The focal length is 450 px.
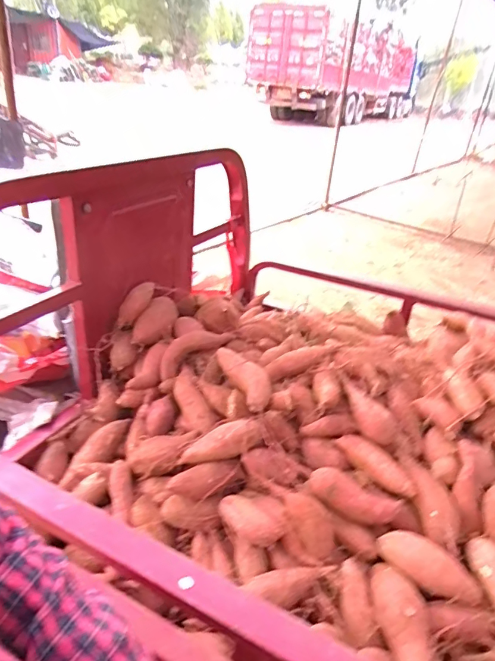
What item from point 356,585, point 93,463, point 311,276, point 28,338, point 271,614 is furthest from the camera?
point 311,276

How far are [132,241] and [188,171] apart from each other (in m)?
0.211

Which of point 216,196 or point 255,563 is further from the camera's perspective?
point 216,196

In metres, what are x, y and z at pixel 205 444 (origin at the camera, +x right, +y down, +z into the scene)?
(-0.064, 0.173, 0.684)

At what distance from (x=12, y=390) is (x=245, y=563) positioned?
0.687 metres

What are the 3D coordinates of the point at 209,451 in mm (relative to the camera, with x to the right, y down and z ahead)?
(-57, 181, 677)

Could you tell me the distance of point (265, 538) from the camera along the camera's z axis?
610 mm

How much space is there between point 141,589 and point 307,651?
0.314 metres

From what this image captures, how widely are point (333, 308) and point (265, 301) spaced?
198mm

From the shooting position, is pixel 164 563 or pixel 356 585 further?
pixel 356 585

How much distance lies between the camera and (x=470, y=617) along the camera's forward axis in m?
0.545

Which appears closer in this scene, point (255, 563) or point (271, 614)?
point (271, 614)

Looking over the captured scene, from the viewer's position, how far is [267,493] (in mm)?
678

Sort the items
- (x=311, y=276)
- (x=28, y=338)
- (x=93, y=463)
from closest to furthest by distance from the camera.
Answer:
(x=93, y=463) < (x=28, y=338) < (x=311, y=276)

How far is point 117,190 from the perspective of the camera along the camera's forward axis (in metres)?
0.797

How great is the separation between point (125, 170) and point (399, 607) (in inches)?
30.44

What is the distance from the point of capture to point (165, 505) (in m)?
0.700

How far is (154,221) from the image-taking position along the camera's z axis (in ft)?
3.051

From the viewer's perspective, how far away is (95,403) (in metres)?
0.880

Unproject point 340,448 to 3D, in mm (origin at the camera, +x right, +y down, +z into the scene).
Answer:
(144, 183, 706)

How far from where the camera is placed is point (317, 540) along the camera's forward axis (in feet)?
1.995

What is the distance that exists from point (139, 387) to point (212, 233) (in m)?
0.490

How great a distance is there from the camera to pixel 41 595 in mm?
319
